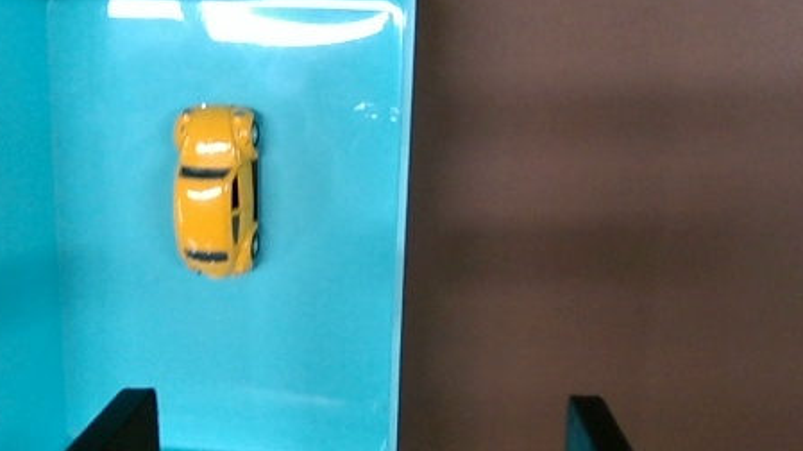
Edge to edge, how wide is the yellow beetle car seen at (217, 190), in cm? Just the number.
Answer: 4.8
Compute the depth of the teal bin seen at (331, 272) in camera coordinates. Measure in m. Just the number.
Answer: 0.441
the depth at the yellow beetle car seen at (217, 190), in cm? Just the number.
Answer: 39.8
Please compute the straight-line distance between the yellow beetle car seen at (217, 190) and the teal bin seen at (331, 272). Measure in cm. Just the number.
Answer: 9.2
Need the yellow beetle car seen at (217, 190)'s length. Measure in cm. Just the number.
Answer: 10.3
